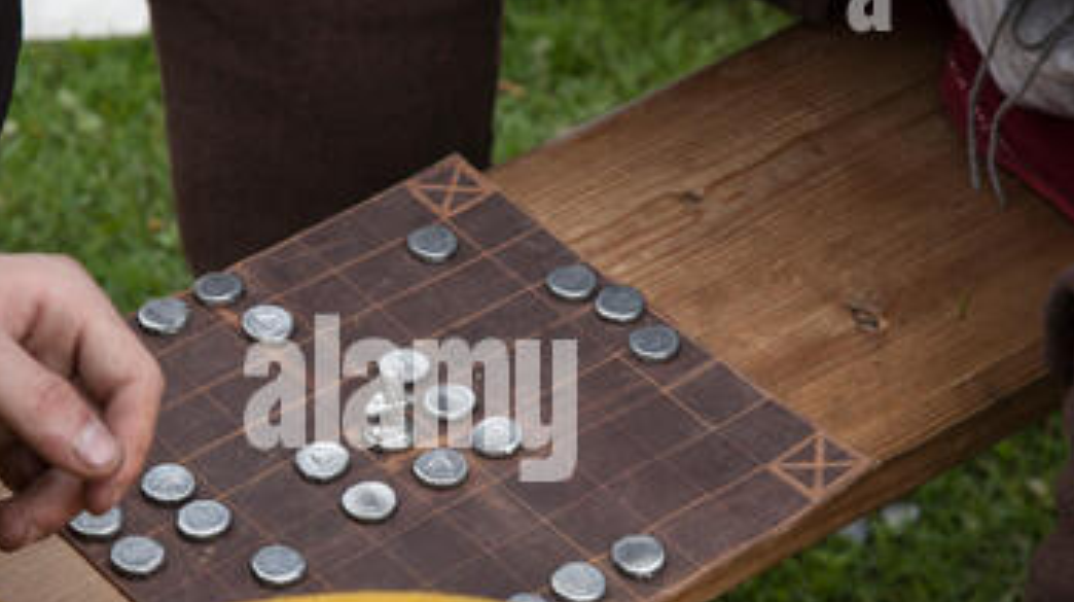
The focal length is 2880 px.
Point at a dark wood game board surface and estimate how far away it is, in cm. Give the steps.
Pixel: (489, 523)
Edge pixels: (168, 405), (859, 461)
Apparent span = √((859 - 168)² + (461 - 405)²) = 693 px
Physical span ≈ 30.0 cm
Depth = focal length · physical span / apparent span = 2880 · 30.0 / 693 = 124.7 cm
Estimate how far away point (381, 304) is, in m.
1.323
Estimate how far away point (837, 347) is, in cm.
133.6
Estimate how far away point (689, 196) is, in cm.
142.7
